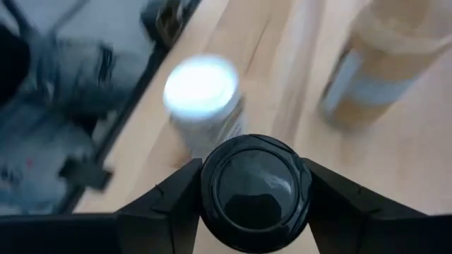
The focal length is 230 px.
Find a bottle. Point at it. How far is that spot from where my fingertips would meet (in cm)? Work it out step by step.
Where the fingertips would meet: at (250, 167), depth ≈ 10.9 cm
Bottle: at (400, 38), depth ≈ 13.8 cm
Forward = object depth - fingertip depth = 13.8 - 10.9 = 2.9 cm
Right of the fingertips ≈ 9.5 cm
Down from the fingertips ≈ -7.4 cm
Total distance = √(forward² + right² + down²) = √(2.9² + 9.5² + (-7.4)²) = 12.4 cm
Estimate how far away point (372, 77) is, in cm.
16.3
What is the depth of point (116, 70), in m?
0.668
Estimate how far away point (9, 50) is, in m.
0.537
